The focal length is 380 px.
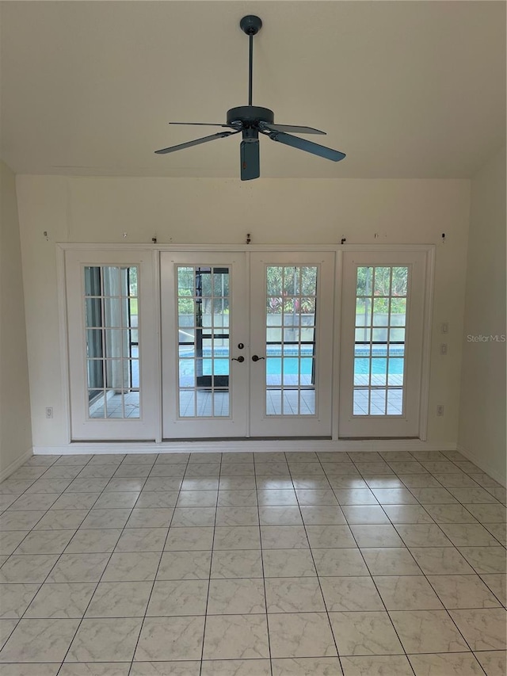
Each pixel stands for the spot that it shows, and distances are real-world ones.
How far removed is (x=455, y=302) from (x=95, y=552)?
12.5 feet

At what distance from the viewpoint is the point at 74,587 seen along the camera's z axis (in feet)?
7.00

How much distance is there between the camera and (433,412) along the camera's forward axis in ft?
13.1

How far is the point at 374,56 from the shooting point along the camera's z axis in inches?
95.3

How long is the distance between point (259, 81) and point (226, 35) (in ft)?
1.25

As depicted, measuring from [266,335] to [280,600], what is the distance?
2356 mm

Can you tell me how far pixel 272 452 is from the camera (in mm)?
3951

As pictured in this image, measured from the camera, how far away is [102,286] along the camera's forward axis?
3818 millimetres

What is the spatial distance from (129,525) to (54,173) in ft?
10.4

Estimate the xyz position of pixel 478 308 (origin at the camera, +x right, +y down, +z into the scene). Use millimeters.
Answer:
(2159, -282, 3652)

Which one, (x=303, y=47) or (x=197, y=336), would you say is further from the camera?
(x=197, y=336)

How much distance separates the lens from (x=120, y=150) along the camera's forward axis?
129 inches

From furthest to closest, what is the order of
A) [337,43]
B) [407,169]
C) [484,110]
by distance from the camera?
[407,169] > [484,110] > [337,43]

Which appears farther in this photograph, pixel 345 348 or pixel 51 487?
pixel 345 348

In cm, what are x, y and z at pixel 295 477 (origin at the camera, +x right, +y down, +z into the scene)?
(38, 126, 343)

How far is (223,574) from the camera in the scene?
2227 millimetres

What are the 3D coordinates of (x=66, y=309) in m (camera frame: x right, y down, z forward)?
(-1.87, -0.28, 3.79)

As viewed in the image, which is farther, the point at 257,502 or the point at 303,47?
the point at 257,502

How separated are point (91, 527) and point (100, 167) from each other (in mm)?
3035

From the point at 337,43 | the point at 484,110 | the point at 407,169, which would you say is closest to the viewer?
the point at 337,43

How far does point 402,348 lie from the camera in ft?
13.0

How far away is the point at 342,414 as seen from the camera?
13.1ft

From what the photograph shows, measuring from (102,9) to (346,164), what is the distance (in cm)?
221
